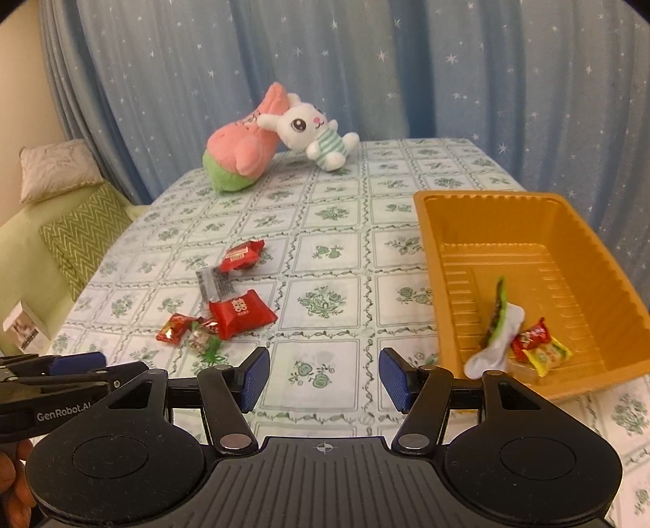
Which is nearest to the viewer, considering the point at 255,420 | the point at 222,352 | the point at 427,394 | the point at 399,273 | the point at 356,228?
the point at 427,394

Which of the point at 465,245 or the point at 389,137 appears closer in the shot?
the point at 465,245

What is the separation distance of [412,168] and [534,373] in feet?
1.499

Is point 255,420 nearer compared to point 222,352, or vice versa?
point 255,420

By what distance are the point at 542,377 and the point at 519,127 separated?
2.476 feet

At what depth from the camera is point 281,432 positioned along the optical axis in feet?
0.739

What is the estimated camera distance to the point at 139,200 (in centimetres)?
127.7

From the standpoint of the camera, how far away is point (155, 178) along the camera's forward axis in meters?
1.201

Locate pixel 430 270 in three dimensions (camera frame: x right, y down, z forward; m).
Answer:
(0.090, -0.009, 0.247)

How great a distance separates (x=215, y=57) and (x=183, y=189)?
1.576 feet

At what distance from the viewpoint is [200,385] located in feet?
0.265

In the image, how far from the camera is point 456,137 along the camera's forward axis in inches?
28.24

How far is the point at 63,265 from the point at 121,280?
2.968ft

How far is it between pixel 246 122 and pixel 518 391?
0.631m

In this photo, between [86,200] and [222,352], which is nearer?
[222,352]

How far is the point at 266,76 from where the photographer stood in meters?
0.797

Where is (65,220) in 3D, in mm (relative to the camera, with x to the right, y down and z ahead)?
(-1064, -252, 897)

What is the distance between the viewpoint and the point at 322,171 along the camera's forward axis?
60.0cm

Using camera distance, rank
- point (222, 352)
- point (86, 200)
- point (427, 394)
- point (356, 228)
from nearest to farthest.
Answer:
1. point (427, 394)
2. point (222, 352)
3. point (356, 228)
4. point (86, 200)

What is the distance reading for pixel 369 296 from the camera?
12.71 inches

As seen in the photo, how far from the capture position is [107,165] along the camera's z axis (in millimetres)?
1115

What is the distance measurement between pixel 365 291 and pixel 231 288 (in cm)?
15.5

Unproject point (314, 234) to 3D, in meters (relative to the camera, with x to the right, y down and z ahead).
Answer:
(-0.014, -0.066, 0.422)
